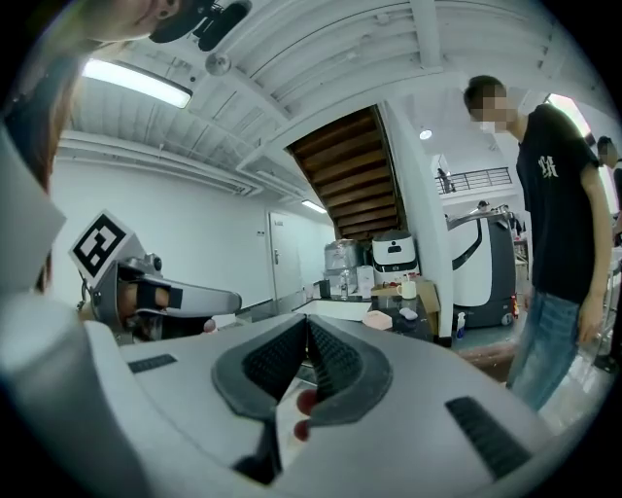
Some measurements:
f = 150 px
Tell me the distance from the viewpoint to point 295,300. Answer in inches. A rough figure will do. 42 in.
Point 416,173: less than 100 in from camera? Yes.
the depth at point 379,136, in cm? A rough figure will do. 153 cm.
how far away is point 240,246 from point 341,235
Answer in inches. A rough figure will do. 82 in.
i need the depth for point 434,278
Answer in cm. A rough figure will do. 103 cm.
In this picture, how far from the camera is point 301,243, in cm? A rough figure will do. 411 cm.
